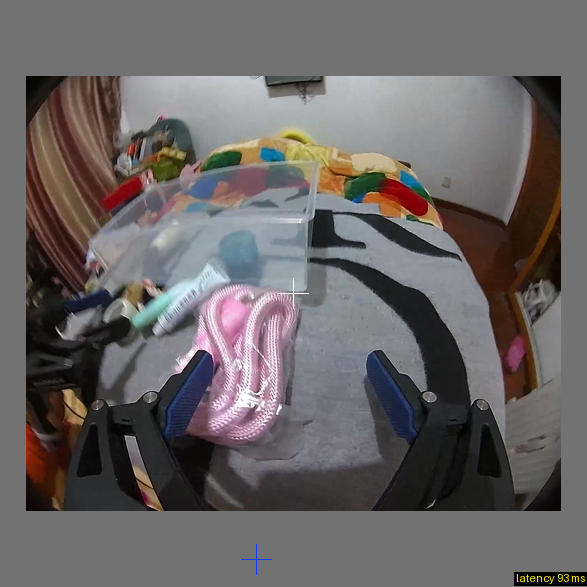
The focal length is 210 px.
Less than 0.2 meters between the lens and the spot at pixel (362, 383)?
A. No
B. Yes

B

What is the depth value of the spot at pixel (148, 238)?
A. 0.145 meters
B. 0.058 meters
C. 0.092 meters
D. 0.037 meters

A

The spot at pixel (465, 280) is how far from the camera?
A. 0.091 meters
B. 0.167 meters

B

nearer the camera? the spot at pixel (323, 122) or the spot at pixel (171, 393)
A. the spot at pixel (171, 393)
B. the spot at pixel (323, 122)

A

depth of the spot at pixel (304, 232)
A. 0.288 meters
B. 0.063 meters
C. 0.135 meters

C

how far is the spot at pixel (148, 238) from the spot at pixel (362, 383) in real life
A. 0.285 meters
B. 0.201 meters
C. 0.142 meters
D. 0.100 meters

B

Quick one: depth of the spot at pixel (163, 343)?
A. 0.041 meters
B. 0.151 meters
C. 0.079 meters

B

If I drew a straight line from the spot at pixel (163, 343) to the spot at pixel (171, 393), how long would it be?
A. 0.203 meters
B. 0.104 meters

B

